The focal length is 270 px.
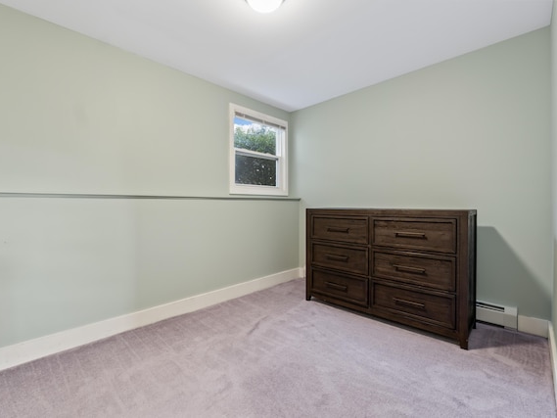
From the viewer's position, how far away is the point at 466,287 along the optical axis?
1890 mm

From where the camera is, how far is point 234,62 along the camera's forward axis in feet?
7.79

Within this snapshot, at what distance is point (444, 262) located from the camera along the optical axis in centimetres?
198

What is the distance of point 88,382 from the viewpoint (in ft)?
4.84

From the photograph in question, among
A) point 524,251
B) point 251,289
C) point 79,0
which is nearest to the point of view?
point 79,0

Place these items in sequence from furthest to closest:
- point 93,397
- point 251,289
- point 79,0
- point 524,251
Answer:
point 251,289 → point 524,251 → point 79,0 → point 93,397

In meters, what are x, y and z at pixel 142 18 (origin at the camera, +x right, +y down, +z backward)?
(-0.92, -1.29, -1.78)

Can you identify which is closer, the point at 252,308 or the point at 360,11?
the point at 360,11

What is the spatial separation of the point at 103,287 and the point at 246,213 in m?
1.52

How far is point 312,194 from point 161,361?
2444 millimetres

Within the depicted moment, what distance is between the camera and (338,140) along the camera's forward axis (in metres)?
3.21

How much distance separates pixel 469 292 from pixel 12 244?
10.1ft

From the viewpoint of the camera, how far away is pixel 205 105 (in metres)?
2.67

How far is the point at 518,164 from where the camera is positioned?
213cm

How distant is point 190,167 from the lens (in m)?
2.56

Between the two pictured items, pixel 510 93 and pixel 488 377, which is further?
pixel 510 93

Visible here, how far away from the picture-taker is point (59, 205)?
1811 millimetres

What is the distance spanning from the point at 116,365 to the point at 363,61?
2.99 meters

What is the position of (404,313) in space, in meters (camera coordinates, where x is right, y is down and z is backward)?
(0.99, 0.82, -2.16)

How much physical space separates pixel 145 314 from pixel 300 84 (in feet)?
8.70

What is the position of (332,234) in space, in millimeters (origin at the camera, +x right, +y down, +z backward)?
(513, 245, -2617)

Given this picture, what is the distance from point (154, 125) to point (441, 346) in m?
2.81

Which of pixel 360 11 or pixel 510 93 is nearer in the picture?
pixel 360 11
